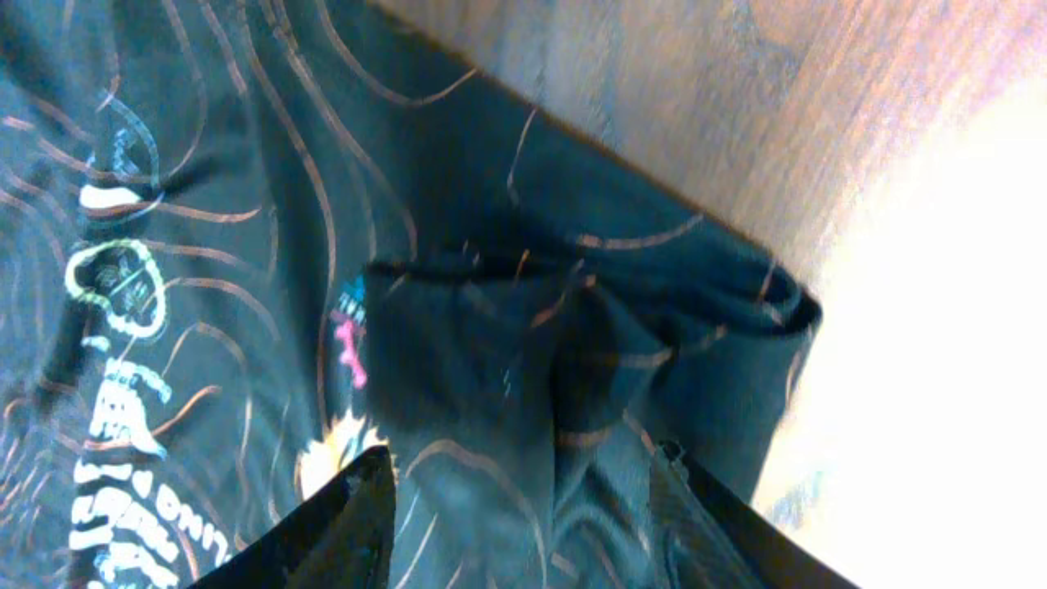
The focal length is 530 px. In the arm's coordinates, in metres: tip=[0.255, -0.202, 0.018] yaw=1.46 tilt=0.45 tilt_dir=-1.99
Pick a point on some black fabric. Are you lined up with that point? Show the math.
Black fabric: pixel (336, 264)
Spot straight below the gripper: (564, 422)
Offset right in the image ≈ -0.067 m
Offset up in the image ≈ 0.027 m
Image right, in the arm's axes = (cos(yaw), sin(yaw)) = (cos(1.46), sin(1.46)) = (0.111, 0.994)
Image up, in the arm's axes = (-sin(yaw), cos(yaw)) = (-0.994, 0.111)
Move = offset right · image right + offset up · image up = -0.067 · (0.111, 0.994) + 0.027 · (-0.994, 0.111) = (-0.034, -0.064) m
Target = tip + move = (0.255, -0.202) + (-0.034, -0.064) = (0.221, -0.266) m
Distance to move = √((-0.034)² + (-0.064)²) = 0.072 m
Lined up (within 0.02 m)? 0.072 ≥ 0.02, so no
